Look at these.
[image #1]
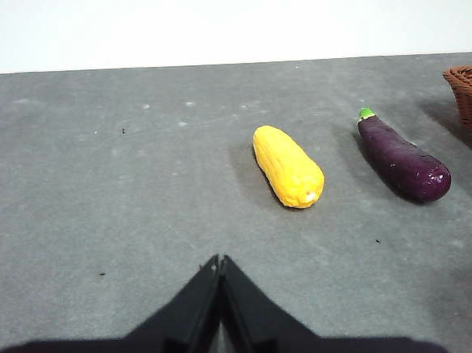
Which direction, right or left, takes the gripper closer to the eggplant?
right
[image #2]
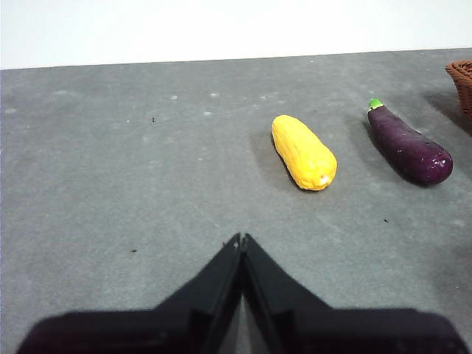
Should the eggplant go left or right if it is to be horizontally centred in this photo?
left
